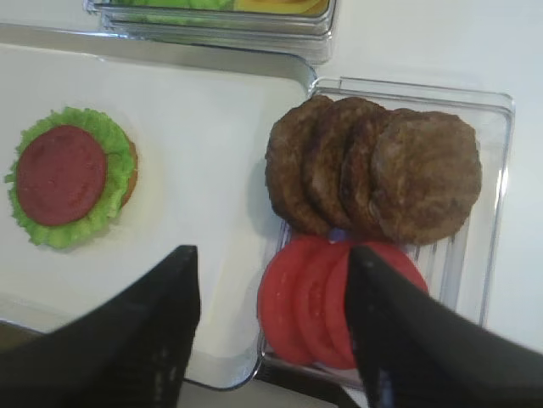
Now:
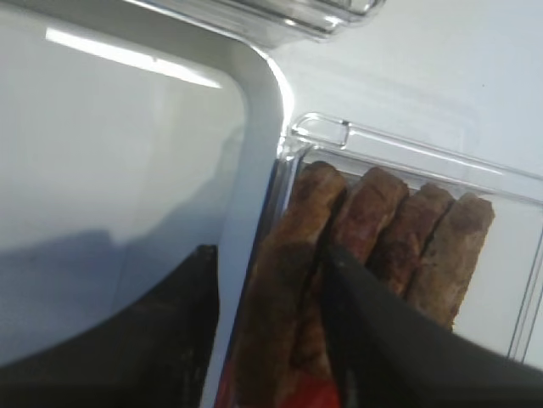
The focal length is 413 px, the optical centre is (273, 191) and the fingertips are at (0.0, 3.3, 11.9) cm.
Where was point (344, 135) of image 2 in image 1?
[340, 84]
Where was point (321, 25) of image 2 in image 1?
[315, 32]
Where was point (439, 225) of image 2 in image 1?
[394, 119]
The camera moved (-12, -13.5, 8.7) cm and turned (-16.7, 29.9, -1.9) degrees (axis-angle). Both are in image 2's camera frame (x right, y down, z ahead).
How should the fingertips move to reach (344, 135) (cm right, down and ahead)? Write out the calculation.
In image 1: (340, 84)
Lens distortion: small
Corrected for the turn = (340, 84) rotated by (16.7, -29.9, 1.9) degrees = (116, -74)
Parallax in x = 116 - 344 = -228 px
Pixels from centre = 116 - 273 = -157 px
Depth = (focal length × move right - pixels from centre × move ahead) / parallax = (413 × (-12) - (-157) × 8.7) / (-228) = (-4956 - (-1365.9)) / (-228) = -3590.1 / (-228) = 15.7 cm
Right of the camera = (x - centre x) × depth / focal length = (344 - 273) × 15.7 / 413 = 2.7 cm
Down from the camera = (y - centre y) × depth / focal length = (135 - 191) × 15.7 / 413 = -2.1 cm
Offset = (right, down, depth) - fingertips = (2.7, -2.1, 15.7) - (0.0, 3.3, 11.9) = (2.7, -5.4, 3.8) cm
Between the fingers? no
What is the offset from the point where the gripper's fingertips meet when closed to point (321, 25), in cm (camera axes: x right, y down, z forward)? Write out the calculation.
In image 1: (315, 32)
Lens distortion: small
Corrected for the turn = (315, 32) rotated by (16.7, -29.9, 1.9) degrees = (82, -159)
Parallax in x = 82 - 321 = -239 px
Pixels from centre = 82 - 273 = -191 px
Depth = (focal length × move right - pixels from centre × move ahead) / parallax = (413 × (-12) - (-191) × 8.7) / (-239) = (-4956 - (-1661.7)) / (-239) = -3294.3 / (-239) = 13.8 cm
Right of the camera = (x - centre x) × depth / focal length = (321 - 273) × 13.8 / 413 = 1.6 cm
Down from the camera = (y - centre y) × depth / focal length = (25 - 191) × 13.8 / 413 = -5.5 cm
Offset = (right, down, depth) - fingertips = (1.6, -5.5, 13.8) - (0.0, 3.3, 11.9) = (1.6, -8.8, 1.9) cm
Between the fingers? no
